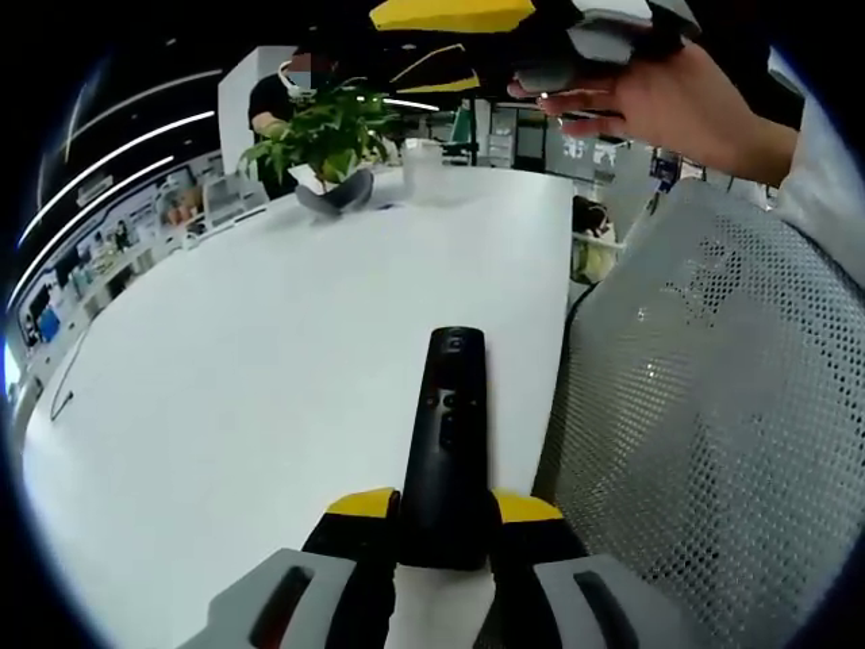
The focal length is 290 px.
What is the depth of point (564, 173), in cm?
500.0
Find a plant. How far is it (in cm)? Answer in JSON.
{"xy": [338, 127], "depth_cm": 39.2}
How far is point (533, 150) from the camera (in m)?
4.876
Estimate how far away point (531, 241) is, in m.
0.374
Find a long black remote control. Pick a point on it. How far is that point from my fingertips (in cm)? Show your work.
Where the fingertips would meet: at (442, 458), depth ≈ 12.4 cm
Long black remote control: at (446, 506), depth ≈ 10.0 cm
Ahead = object depth - fingertip depth = 10.0 - 12.4 = -2.4 cm
Right of the fingertips ≈ 0.2 cm
Down from the fingertips ≈ 1.1 cm
Distance = sqrt(ahead^2 + right^2 + down^2) = sqrt((-2.4)^2 + 0.2^2 + 1.1^2) = 2.6 cm
